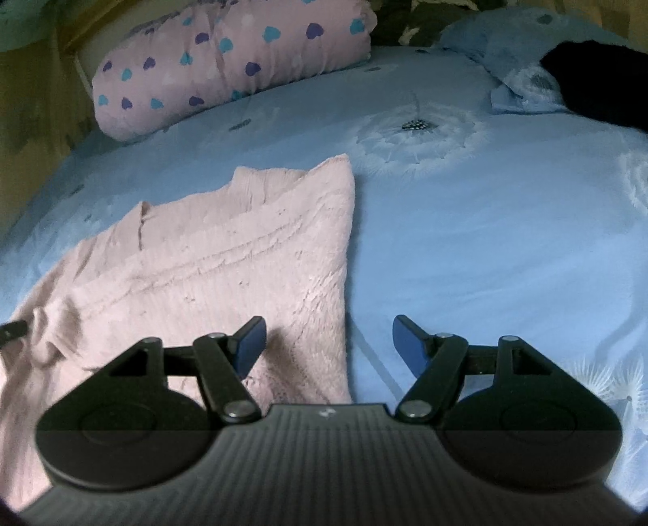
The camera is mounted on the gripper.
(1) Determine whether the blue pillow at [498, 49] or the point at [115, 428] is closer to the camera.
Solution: The point at [115, 428] is closer to the camera.
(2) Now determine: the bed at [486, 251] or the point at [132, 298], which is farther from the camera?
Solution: The point at [132, 298].
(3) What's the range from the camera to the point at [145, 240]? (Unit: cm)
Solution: About 30.4 cm from the camera.
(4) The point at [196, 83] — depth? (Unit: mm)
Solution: Maybe 645 mm.
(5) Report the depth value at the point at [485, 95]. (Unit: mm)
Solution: About 374 mm from the camera.
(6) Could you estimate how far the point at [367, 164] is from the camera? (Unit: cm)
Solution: Somewhere near 29.7 cm.
